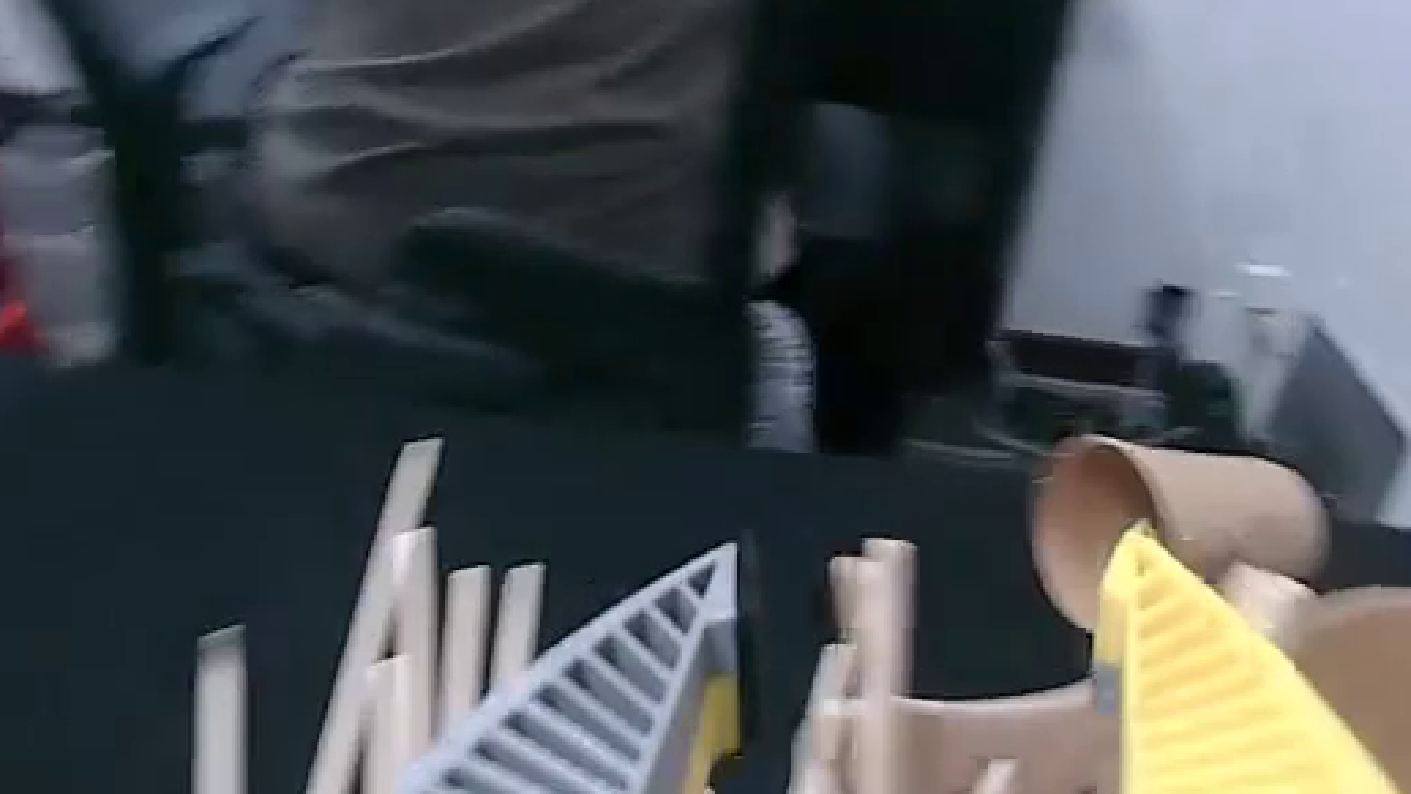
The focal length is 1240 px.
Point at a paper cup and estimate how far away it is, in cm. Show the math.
Position in the image: (1224, 514)
Opposite edges: (1034, 545), (1303, 481)
Span in pixels = sqrt((1303 - 1034)**2 + (545 - 481)**2) = 277 px
Real span ~ 10.5 cm
Distance = focal length * real span / span in pixels = 1240 * 10.5 / 277 = 47.0 cm
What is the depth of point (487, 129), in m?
0.715
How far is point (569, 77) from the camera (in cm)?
69.0
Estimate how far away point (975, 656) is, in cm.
44.1
